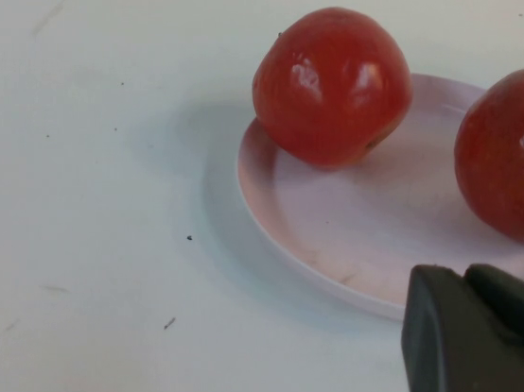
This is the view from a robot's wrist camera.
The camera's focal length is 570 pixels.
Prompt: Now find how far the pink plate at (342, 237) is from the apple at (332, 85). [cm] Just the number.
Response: 7.5

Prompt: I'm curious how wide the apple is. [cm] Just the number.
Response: 7.7

